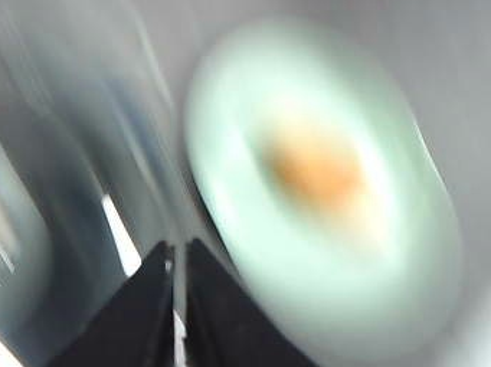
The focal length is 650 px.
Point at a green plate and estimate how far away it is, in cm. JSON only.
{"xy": [344, 300], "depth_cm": 50.7}
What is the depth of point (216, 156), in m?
0.54
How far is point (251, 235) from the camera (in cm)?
51.4
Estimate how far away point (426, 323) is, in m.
0.51
